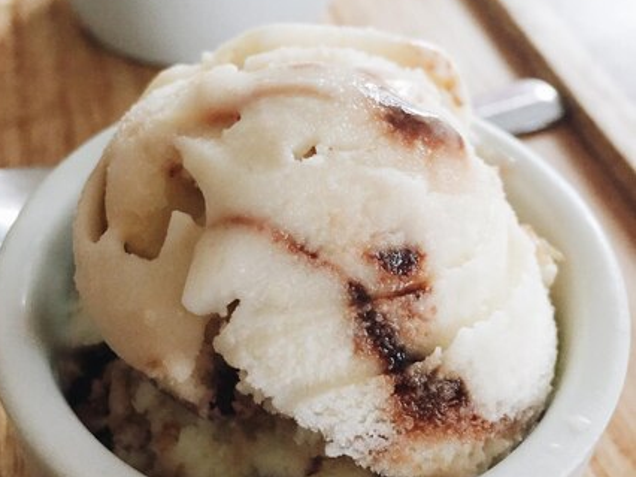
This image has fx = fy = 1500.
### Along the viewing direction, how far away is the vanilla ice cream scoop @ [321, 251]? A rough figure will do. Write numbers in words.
Twenty-two centimetres.

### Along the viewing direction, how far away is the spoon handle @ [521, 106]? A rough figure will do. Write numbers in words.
Thirty-three centimetres.

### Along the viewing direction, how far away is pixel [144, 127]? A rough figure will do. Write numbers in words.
Twenty-three centimetres.

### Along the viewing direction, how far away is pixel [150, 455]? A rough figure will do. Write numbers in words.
Twenty-three centimetres.

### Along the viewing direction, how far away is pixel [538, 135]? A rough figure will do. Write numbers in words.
Thirty-three centimetres.

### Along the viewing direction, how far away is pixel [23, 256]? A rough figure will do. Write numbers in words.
Twenty-four centimetres.

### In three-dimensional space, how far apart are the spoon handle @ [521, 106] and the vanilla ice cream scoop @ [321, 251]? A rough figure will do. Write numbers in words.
Thirteen centimetres.

